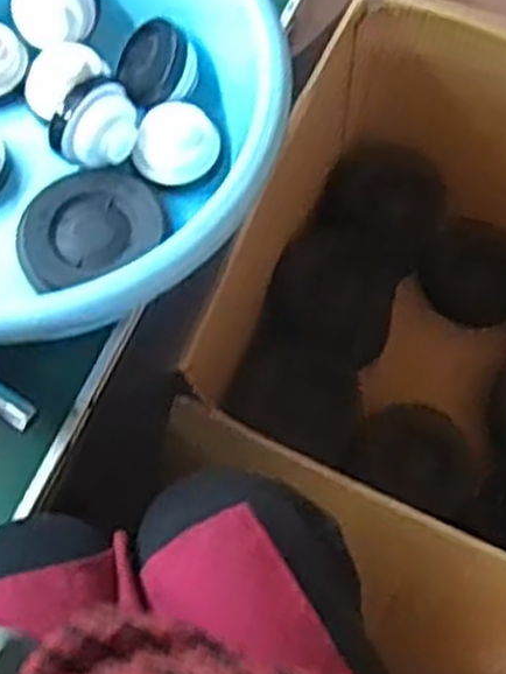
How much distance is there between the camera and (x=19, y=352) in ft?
2.296

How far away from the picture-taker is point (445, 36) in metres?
0.876

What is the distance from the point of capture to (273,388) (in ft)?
3.478

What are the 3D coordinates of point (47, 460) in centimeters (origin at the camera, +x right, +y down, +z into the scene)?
(-15.3, 9.0, 69.3)

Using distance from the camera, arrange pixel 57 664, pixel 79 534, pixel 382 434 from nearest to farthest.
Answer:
pixel 57 664 → pixel 79 534 → pixel 382 434

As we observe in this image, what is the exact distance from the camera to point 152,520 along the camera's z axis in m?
0.624

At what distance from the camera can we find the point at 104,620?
17.14 inches

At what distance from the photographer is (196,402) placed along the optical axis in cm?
75.4

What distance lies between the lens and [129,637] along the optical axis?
432mm

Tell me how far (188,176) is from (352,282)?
1.075 feet

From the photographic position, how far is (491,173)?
1.080 meters

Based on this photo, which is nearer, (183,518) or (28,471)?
(183,518)

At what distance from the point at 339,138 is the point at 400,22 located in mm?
170

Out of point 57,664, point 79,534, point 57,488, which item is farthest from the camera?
point 57,488

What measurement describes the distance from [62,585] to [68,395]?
17.7 centimetres

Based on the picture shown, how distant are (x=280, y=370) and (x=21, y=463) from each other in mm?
422

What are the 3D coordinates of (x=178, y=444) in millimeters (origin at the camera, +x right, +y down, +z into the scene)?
(-60, 86, 762)

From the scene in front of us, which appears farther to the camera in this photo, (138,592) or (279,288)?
(279,288)

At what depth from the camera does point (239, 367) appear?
3.536 feet

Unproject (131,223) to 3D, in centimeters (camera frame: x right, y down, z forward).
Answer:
(-9.7, -9.0, 72.8)

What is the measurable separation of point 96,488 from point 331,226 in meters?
0.384

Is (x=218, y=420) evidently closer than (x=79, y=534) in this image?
No

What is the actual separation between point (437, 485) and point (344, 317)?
20.6 centimetres
